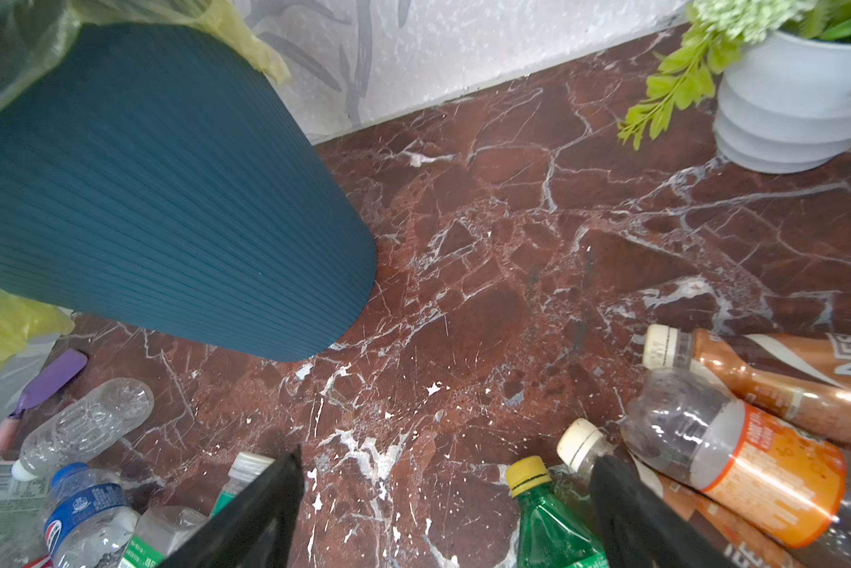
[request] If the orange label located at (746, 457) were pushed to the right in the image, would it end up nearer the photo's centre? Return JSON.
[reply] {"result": "no"}
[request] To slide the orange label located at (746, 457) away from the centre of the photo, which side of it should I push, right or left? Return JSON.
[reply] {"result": "left"}
